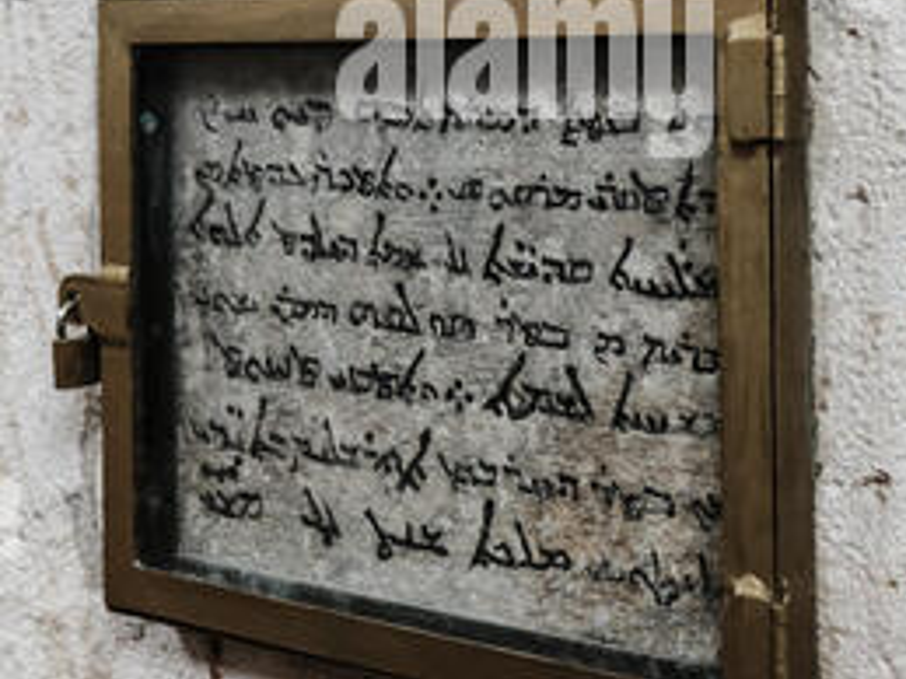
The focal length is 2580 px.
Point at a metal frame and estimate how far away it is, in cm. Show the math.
Position in the image: (746, 358)
Endpoints: (103, 15), (809, 603)
Span in the image = sqrt((809 - 103)**2 + (603 - 15)**2) = 919 px
Physical span ~ 46.5 cm
Depth = focal length * physical span / span in the image = 2580 * 46.5 / 919 = 130.5 cm
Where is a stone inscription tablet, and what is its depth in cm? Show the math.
Position in the image: (432, 362)
Endpoints: (138, 117), (718, 586)
Span in the image = sqrt((718 - 138)**2 + (586 - 117)**2) = 746 px
Physical span ~ 41.5 cm
Depth = focal length * physical span / span in the image = 2580 * 41.5 / 746 = 143.5 cm
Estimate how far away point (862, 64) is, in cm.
131.2
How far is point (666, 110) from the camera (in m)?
1.343
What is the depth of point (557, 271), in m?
1.385
